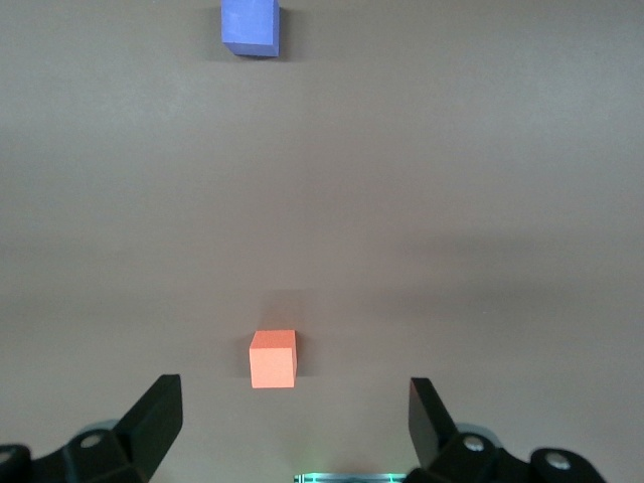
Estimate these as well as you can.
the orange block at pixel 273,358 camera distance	54.9 centimetres.
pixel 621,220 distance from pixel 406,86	37.5 centimetres.
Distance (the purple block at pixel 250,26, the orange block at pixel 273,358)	42.5 centimetres.
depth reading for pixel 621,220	56.6 centimetres.
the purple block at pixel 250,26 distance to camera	44.4 centimetres.
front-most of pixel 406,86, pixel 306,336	Pixel 406,86.
